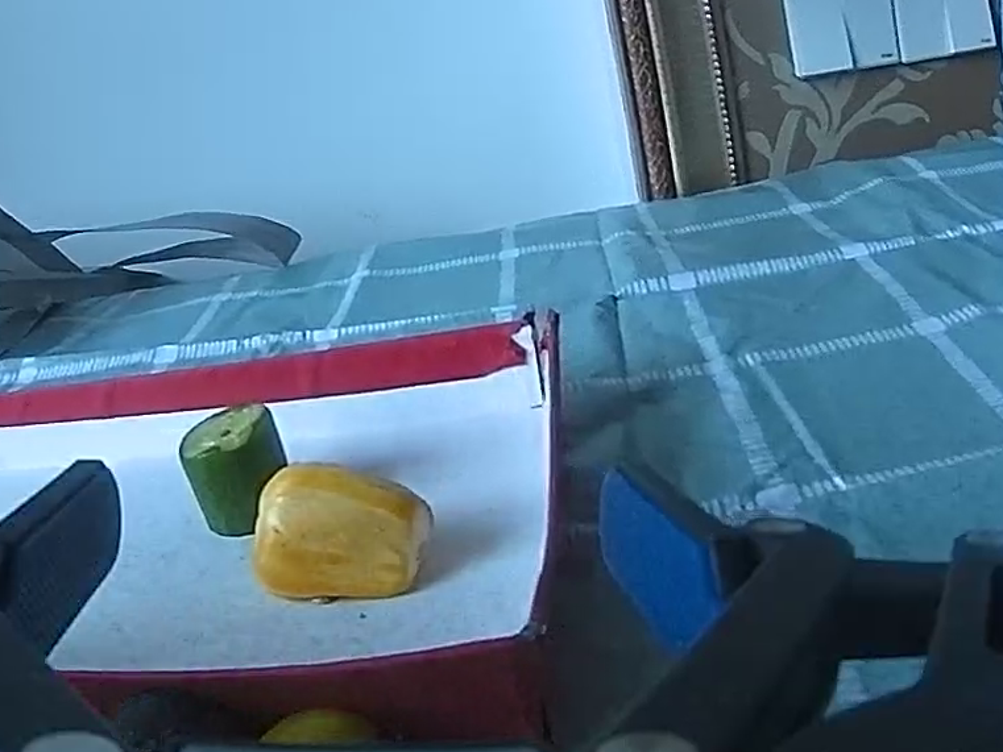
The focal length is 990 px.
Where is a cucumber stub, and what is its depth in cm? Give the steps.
Pixel: (229, 455)
Edges: (192, 487), (286, 456)
Size in pixels = √((286 - 192)² + (487 - 456)²) = 99 px
True size ≈ 3.2 cm
Distance = focal length · true size / size in pixels = 990 · 3.2 / 99 = 32.0 cm
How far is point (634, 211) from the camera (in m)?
0.618
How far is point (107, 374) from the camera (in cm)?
50.8
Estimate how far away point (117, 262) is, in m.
0.667
